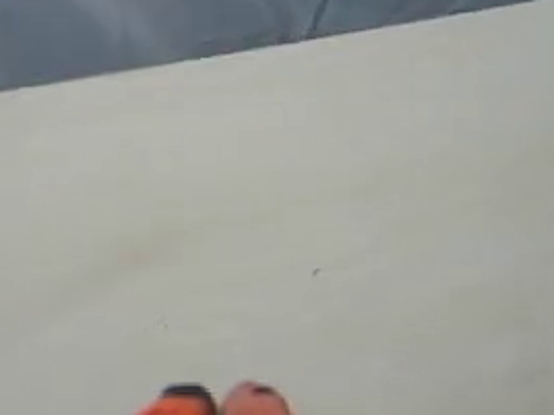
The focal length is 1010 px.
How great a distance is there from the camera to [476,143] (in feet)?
2.014

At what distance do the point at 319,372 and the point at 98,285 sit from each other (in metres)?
0.135

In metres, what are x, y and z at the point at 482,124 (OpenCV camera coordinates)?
(0.125, -0.050, 0.627)

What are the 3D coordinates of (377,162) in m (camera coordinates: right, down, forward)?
(0.059, -0.027, 0.608)

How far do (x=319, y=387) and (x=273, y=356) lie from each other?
2.9 cm

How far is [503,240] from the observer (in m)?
0.550

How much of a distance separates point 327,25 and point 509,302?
40.0cm

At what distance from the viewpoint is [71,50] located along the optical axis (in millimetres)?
832

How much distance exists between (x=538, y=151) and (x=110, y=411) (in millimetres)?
292

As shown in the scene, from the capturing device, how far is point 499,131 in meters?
0.621

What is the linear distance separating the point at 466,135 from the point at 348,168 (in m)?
0.076

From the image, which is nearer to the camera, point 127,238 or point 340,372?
point 340,372

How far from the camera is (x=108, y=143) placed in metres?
0.647

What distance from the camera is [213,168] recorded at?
2.028 ft

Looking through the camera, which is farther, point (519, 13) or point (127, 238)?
point (519, 13)

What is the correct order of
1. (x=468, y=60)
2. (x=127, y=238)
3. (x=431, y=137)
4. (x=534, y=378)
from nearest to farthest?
(x=534, y=378)
(x=127, y=238)
(x=431, y=137)
(x=468, y=60)

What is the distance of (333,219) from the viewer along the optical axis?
0.573 m

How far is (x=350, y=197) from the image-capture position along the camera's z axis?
586 millimetres

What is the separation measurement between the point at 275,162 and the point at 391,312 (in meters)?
0.141

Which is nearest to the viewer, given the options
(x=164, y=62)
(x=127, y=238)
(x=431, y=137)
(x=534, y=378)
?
(x=534, y=378)

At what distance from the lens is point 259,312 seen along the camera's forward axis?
0.523 m

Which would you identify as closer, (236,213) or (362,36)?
(236,213)

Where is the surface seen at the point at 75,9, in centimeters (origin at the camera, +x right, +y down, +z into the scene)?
(-16.3, -16.0, 81.0)
